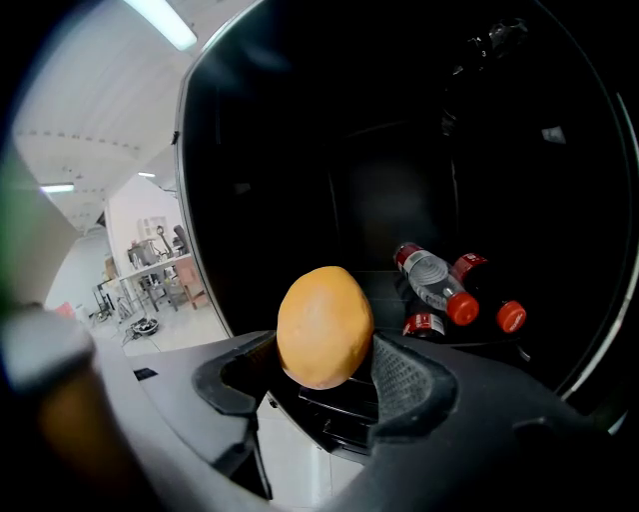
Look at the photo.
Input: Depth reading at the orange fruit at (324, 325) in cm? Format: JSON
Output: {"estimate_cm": 8.0}
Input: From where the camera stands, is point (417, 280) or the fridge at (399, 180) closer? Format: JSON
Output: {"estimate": "point (417, 280)"}
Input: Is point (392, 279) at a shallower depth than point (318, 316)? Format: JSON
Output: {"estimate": false}
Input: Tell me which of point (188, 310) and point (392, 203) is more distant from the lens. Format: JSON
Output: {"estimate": "point (188, 310)"}
